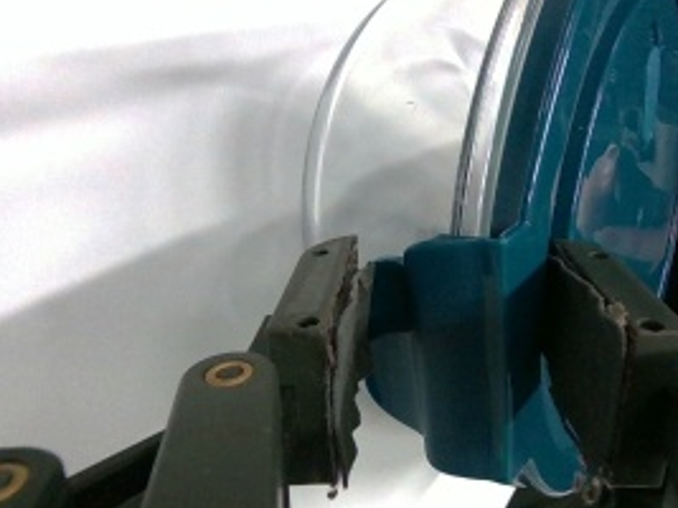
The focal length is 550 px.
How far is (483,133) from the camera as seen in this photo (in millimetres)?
96

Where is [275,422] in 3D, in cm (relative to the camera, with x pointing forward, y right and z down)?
(6.1, -0.7, 1.9)

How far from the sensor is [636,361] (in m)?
0.067

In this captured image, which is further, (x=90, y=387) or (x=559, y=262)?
(x=90, y=387)

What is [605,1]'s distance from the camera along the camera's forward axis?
103 mm

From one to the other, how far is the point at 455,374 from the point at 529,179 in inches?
1.43

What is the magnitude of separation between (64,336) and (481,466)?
0.335 ft

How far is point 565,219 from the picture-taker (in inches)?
4.12

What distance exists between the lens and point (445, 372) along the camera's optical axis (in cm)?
9.7

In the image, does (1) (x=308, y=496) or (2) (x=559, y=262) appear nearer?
(2) (x=559, y=262)

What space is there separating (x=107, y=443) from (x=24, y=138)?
0.080m

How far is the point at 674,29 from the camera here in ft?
0.498

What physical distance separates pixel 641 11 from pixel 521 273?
81 mm

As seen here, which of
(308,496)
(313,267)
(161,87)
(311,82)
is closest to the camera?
(313,267)

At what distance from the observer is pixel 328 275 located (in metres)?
0.091

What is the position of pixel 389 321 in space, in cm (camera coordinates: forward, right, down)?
(10.3, 1.0, 1.3)

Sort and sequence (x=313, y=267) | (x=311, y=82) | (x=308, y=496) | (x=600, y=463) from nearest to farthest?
1. (x=600, y=463)
2. (x=313, y=267)
3. (x=308, y=496)
4. (x=311, y=82)

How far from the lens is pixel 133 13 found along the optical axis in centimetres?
18.5

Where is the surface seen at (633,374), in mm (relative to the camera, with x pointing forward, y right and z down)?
(67, 38, 16)

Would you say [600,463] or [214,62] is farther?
[214,62]

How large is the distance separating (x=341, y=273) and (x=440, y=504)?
129 mm

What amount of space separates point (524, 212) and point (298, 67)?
154mm

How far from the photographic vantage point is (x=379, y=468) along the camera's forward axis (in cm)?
17.6
